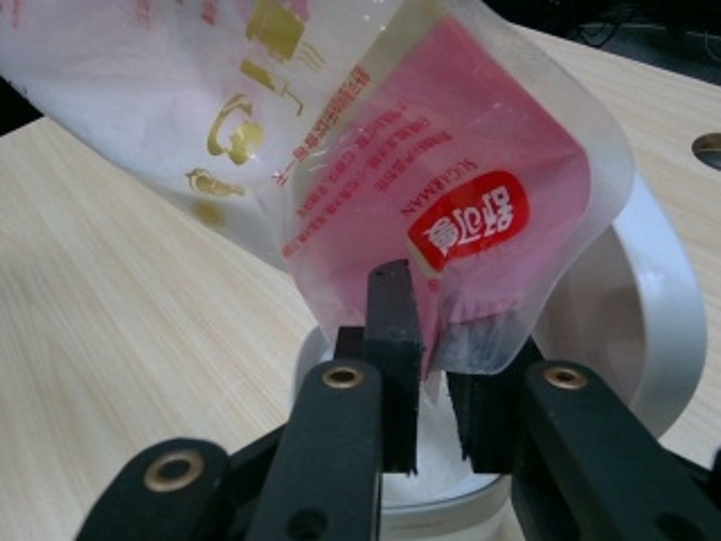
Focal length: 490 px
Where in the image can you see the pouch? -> (404, 170)
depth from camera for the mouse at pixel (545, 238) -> No mouse in view, so I can't say.
